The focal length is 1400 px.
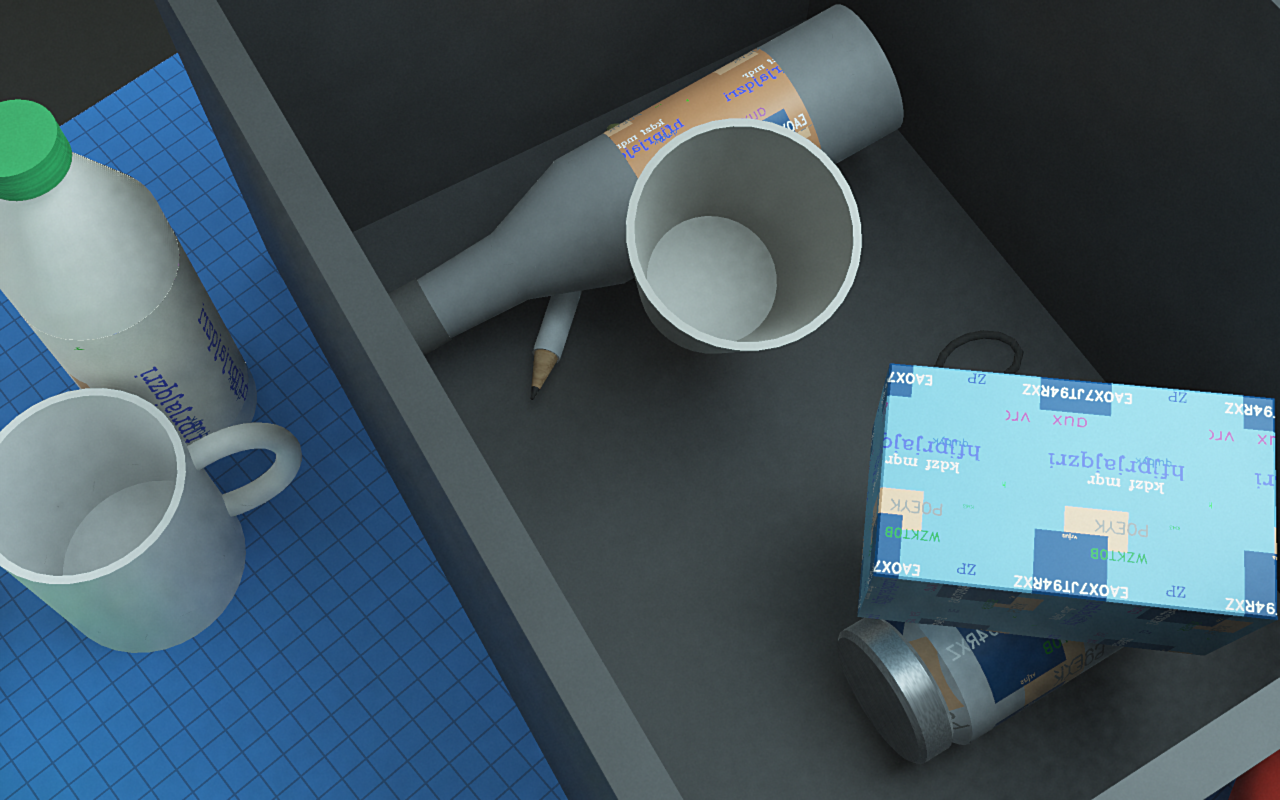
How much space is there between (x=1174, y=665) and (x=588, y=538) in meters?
0.238

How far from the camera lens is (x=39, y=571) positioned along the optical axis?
21.40 inches

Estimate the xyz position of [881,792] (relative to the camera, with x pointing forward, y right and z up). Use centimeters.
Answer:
(53.2, 9.2, -14.9)

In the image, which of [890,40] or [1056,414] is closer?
[1056,414]

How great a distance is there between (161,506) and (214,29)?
0.779 ft

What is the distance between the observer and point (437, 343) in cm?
59.0

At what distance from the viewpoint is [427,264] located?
638 millimetres

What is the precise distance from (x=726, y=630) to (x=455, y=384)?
0.159m

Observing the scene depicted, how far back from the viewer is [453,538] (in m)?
0.411

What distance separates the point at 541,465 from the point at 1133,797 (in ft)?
1.052

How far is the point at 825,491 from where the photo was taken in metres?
0.587

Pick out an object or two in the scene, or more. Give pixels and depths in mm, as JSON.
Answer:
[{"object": "cup", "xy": [741, 237], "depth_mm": 578}, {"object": "mug", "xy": [111, 499], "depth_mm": 586}]

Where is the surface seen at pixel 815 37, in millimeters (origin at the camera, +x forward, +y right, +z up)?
(585, 73, 151)

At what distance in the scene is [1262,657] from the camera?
0.555 metres

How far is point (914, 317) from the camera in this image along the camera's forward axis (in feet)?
2.048

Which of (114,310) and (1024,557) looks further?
(114,310)

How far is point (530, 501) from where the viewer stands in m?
0.586

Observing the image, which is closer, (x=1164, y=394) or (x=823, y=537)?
(x=1164, y=394)
